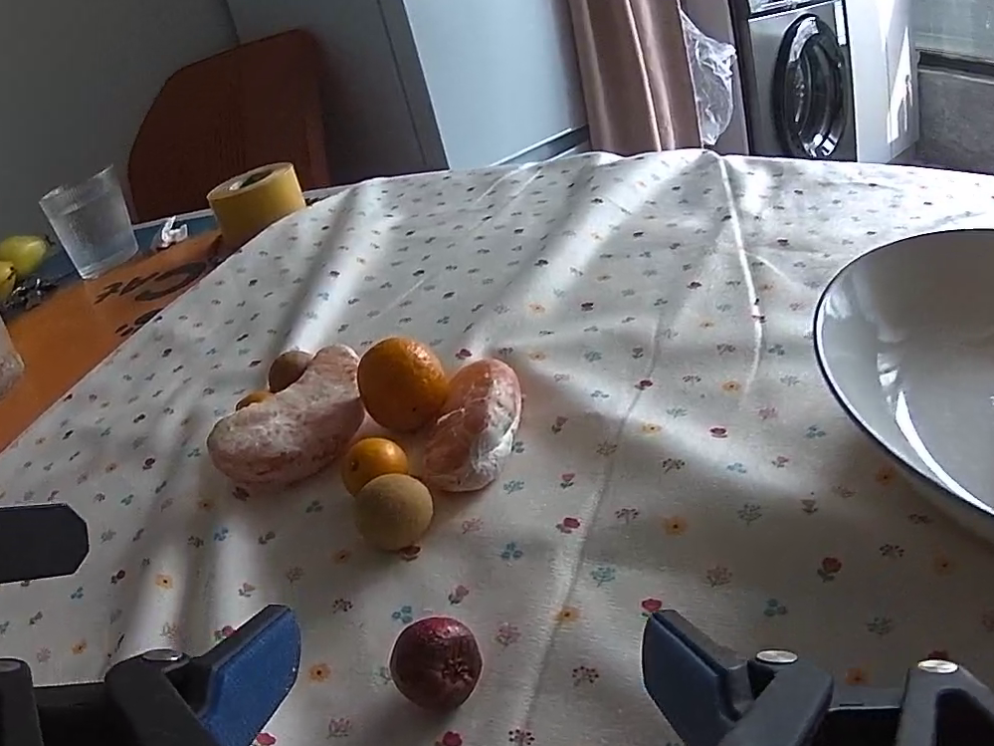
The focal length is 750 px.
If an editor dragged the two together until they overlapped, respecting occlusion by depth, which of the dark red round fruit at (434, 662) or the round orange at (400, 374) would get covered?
The round orange.

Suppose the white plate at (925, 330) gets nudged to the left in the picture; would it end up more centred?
Yes.

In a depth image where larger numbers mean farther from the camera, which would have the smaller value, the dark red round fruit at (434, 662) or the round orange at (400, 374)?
The dark red round fruit.

